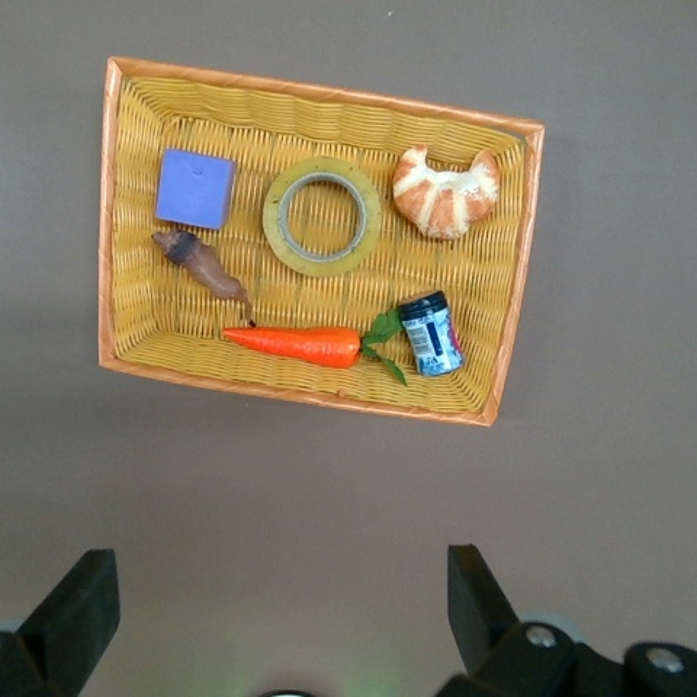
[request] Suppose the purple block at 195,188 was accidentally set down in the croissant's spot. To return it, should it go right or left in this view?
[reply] left
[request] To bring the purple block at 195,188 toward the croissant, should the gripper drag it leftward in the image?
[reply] no
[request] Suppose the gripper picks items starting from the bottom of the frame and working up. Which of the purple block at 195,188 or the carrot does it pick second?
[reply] the purple block
